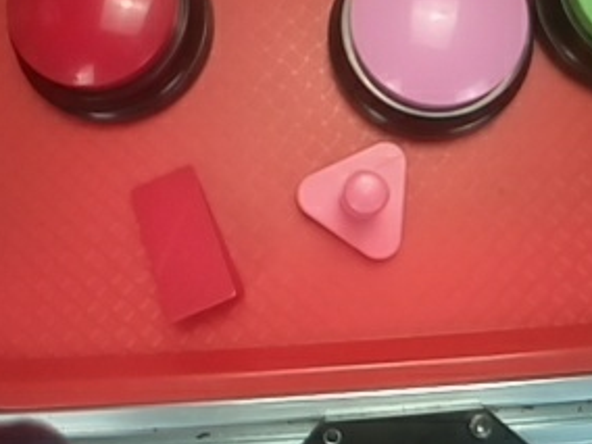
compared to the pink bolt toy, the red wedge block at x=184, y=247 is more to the left in this shot.
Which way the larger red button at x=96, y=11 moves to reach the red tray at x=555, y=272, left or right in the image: right.
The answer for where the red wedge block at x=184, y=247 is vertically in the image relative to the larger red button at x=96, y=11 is down.
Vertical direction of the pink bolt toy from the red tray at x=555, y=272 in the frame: up
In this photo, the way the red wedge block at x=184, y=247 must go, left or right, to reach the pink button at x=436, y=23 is right.
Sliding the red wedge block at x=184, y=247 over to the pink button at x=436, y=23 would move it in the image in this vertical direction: up.
